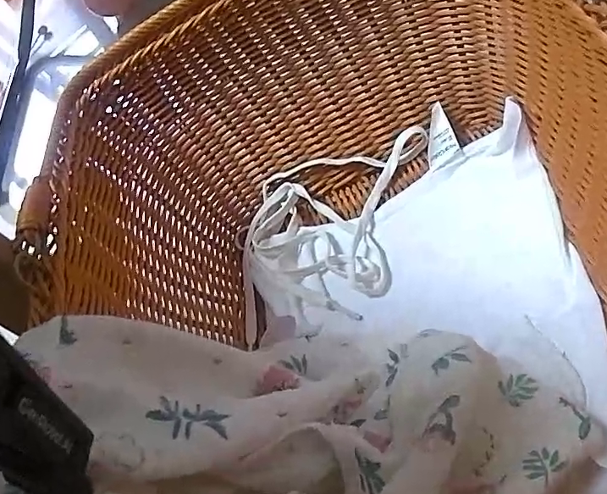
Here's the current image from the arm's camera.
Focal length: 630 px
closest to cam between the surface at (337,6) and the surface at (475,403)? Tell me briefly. The surface at (475,403).
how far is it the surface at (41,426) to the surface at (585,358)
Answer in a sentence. It's about 27.0 cm.
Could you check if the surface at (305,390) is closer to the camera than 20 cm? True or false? false
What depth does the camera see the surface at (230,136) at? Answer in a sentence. The depth is 44.2 cm.
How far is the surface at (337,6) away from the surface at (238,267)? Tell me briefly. Around 19.3 cm, point to point.
